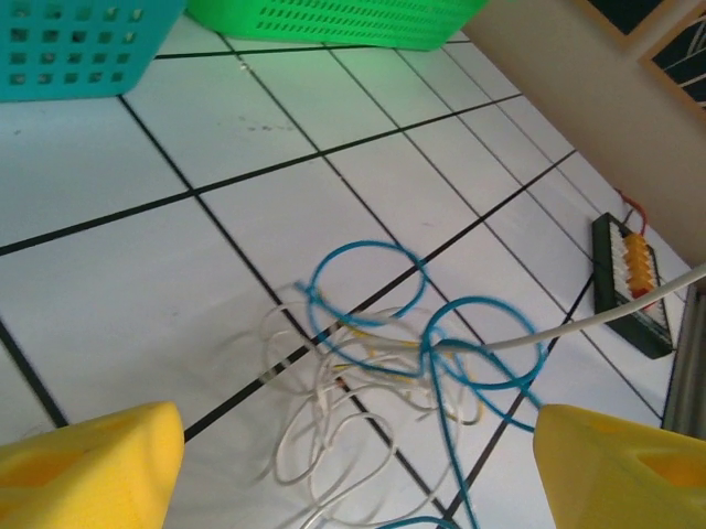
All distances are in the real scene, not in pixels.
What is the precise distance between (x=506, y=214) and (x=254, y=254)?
0.788 feet

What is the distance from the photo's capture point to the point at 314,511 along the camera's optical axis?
171 millimetres

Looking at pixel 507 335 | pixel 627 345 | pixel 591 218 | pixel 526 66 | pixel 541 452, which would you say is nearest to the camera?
pixel 541 452

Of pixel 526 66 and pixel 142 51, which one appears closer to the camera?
pixel 142 51

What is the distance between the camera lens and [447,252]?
0.997 ft

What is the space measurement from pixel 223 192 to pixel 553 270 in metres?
0.271

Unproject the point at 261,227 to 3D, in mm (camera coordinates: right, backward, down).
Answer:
(-48, -236, -21)

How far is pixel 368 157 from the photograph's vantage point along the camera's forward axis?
1.049 ft

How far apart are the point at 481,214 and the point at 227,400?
255 millimetres

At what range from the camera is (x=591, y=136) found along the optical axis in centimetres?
59.0

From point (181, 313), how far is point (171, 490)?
0.108 meters

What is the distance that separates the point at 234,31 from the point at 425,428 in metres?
0.290

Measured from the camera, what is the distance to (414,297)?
0.264 metres

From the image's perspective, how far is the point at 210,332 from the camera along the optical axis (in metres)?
0.190

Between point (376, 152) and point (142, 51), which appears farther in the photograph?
point (376, 152)

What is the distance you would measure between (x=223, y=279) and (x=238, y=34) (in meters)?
0.202

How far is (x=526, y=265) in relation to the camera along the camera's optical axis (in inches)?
13.58

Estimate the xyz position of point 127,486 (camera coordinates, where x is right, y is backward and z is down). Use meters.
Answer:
(-0.038, -0.073, 0.037)

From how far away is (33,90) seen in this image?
0.651 feet

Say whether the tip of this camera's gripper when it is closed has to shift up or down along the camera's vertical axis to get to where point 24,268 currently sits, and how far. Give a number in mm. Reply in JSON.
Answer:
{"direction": "up", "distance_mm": 34}

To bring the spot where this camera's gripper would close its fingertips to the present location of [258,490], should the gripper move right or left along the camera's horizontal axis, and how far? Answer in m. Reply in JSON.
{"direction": "left", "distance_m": 0.037}

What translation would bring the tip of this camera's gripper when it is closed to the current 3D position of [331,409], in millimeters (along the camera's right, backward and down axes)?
(-10, -105, 31)

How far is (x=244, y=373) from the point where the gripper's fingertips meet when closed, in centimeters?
10.6

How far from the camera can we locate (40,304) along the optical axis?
164 mm

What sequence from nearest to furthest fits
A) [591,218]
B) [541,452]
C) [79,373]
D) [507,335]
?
[541,452] < [79,373] < [507,335] < [591,218]

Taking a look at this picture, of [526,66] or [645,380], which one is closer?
[645,380]

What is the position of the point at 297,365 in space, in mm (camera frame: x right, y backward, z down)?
(-25, -202, 46)
